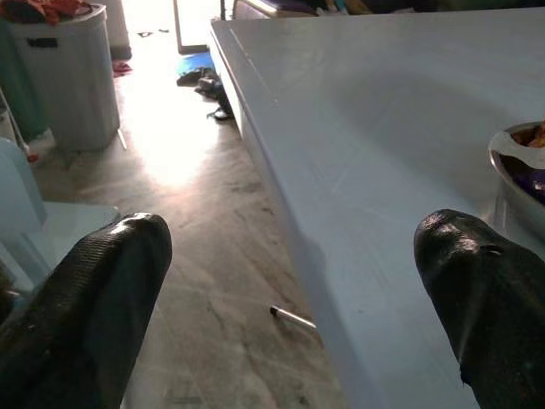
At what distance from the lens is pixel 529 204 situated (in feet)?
0.758

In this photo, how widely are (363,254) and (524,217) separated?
4.05 inches

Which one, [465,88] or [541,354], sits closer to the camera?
[541,354]

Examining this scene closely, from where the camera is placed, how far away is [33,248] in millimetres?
687

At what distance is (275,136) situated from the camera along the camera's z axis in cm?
35.8

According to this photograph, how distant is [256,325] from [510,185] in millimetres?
887

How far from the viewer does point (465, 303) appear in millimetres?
79

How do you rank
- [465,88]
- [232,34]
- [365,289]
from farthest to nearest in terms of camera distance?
[232,34]
[465,88]
[365,289]

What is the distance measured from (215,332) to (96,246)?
1012 mm

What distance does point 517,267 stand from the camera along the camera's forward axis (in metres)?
0.071

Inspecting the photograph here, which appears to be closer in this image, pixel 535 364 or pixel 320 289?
pixel 535 364

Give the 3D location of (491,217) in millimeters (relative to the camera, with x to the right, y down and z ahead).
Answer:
(142, 9, 261)

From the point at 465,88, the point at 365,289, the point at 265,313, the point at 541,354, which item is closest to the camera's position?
the point at 541,354

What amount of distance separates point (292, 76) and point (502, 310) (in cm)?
45.6

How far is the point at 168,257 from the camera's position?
0.103 metres

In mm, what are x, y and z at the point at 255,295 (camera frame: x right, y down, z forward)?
(-47, 256, 1127)

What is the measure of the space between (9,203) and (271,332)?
673 mm

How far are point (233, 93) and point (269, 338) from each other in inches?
28.39

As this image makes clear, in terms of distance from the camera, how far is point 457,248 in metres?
0.084

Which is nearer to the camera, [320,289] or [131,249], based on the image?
[131,249]

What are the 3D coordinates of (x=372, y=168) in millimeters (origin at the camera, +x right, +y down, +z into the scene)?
(77, -27, 312)

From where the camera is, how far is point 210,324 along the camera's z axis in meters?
1.046

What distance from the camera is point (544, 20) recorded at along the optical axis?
2.922 feet
